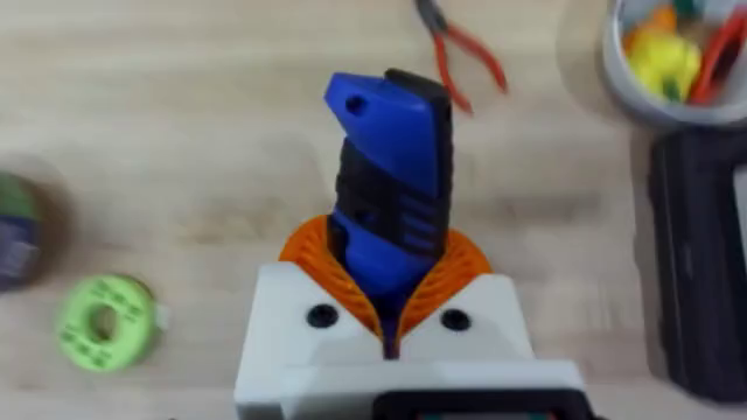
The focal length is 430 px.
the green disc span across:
9 cm
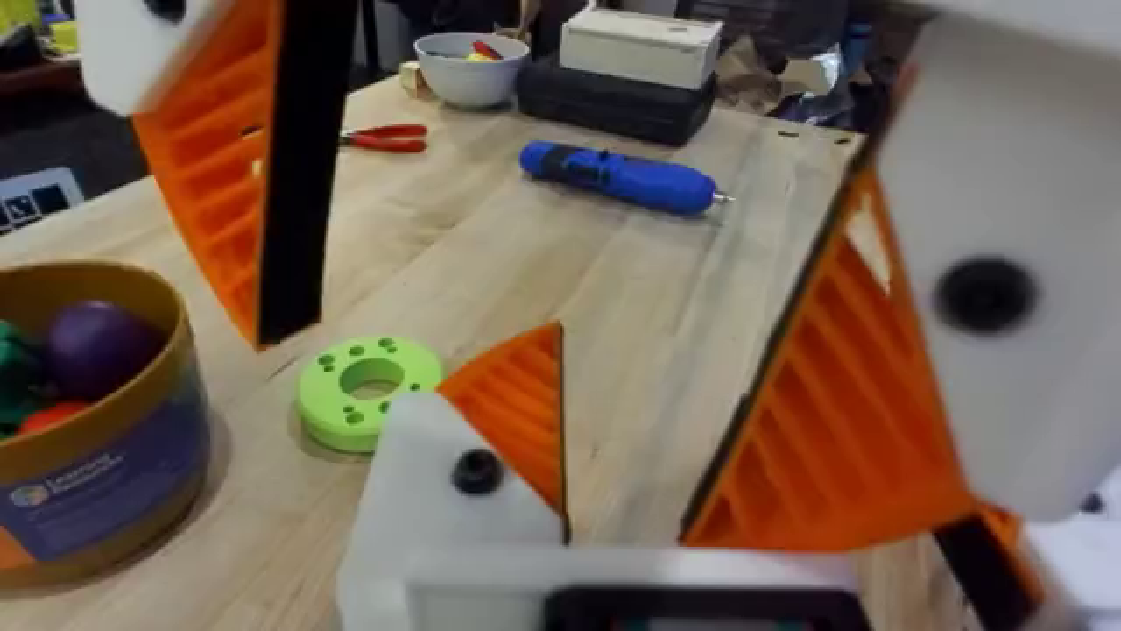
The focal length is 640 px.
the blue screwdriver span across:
4 cm
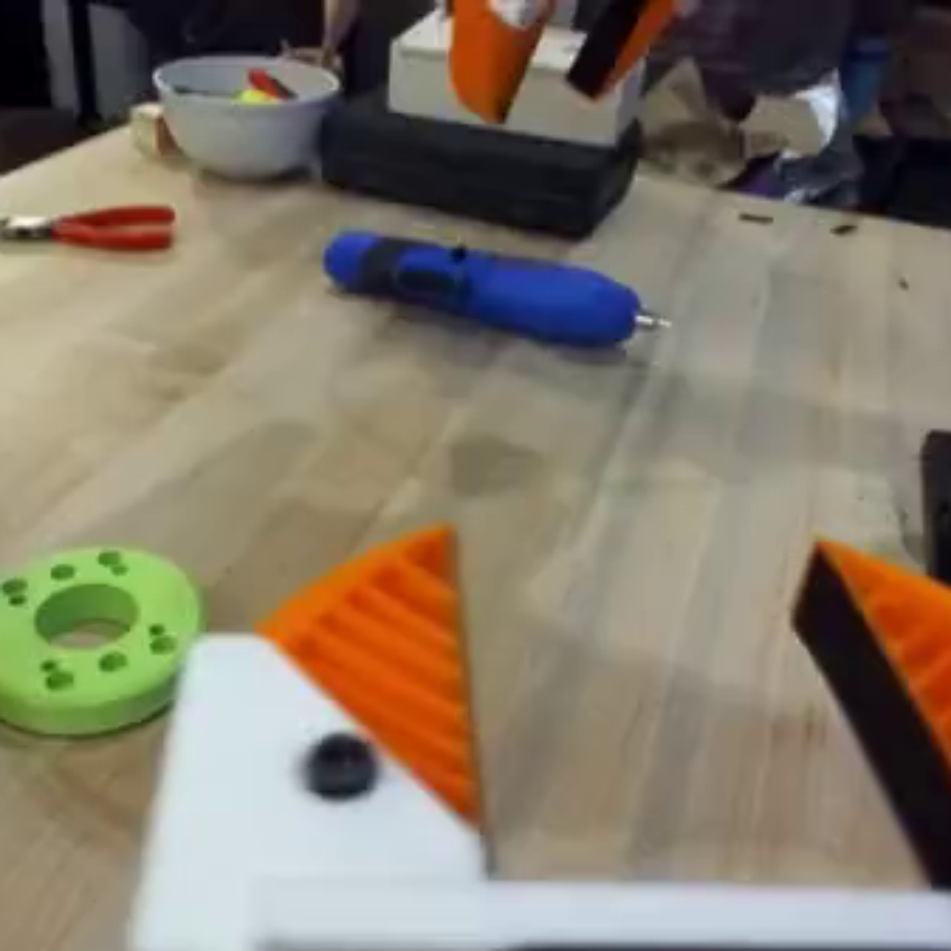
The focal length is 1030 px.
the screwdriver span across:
4 cm
